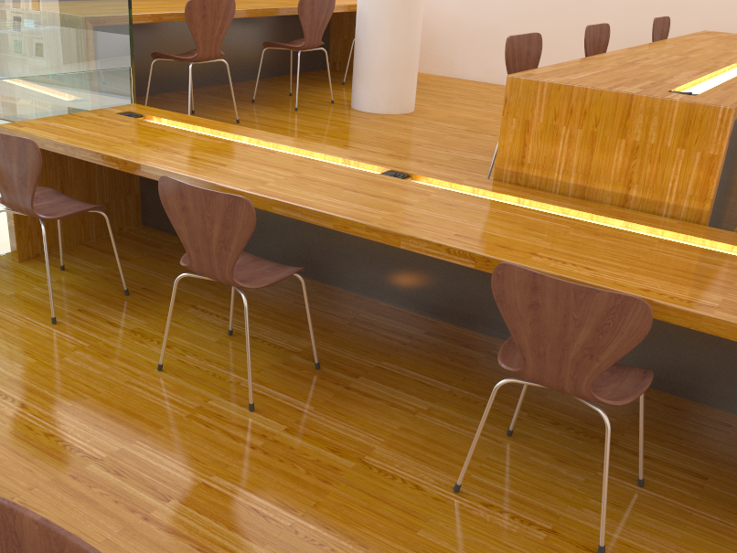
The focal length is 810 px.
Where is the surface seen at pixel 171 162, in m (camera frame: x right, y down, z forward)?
(-0.73, -0.42, 2.97)

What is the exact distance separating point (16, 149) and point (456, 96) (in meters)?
3.90

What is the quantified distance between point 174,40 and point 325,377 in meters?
3.51

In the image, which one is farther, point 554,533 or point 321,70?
point 321,70

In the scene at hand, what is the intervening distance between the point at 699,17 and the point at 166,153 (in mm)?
4379

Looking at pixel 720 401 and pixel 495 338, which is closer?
pixel 720 401

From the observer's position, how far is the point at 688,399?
9.29ft

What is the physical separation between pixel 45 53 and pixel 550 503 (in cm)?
338

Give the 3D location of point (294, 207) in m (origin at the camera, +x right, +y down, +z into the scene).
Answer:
(-0.24, -0.22, 2.60)

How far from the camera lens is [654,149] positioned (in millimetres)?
2716

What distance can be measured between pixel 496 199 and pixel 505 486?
3.43 ft

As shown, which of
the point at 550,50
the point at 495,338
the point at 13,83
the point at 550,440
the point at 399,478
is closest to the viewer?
the point at 399,478

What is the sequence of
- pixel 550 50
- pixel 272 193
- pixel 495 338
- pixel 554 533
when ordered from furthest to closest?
1. pixel 550 50
2. pixel 495 338
3. pixel 272 193
4. pixel 554 533

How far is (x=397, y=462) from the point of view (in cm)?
235

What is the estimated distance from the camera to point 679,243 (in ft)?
8.16

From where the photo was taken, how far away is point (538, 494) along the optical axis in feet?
7.44

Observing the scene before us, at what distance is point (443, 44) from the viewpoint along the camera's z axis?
22.9 feet

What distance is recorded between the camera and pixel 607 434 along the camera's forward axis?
1.98 m

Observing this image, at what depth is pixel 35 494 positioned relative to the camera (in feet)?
6.89

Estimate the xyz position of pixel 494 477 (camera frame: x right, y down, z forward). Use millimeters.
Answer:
(360, 577, 2324)

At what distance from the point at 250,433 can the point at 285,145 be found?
4.43ft

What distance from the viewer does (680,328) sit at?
2778mm
